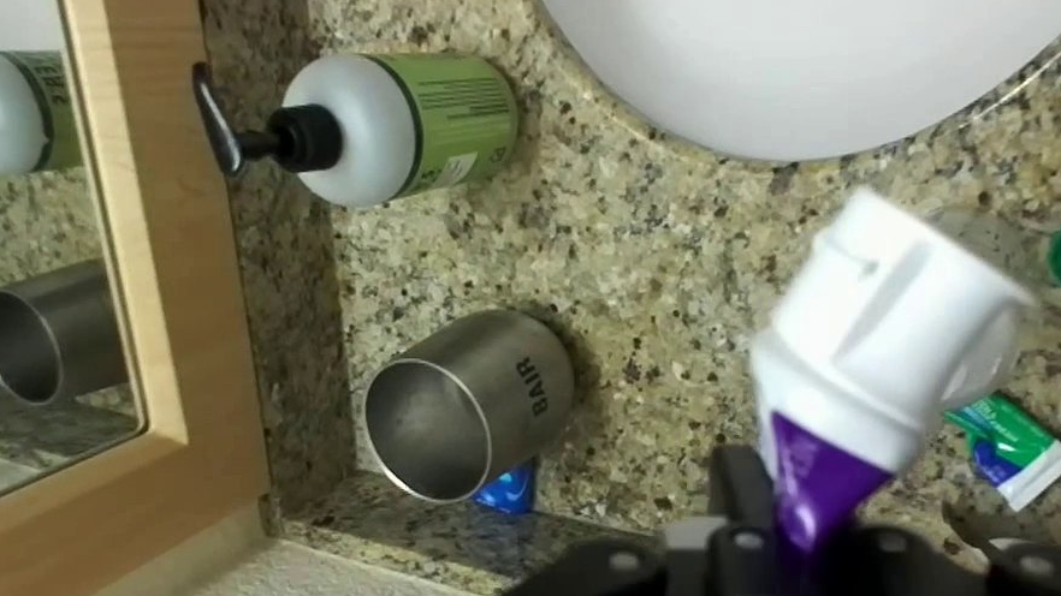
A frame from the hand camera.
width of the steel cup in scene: 80 mm
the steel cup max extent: 121 mm
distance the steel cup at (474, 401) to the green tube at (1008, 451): 257 mm
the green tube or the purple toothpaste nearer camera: The purple toothpaste
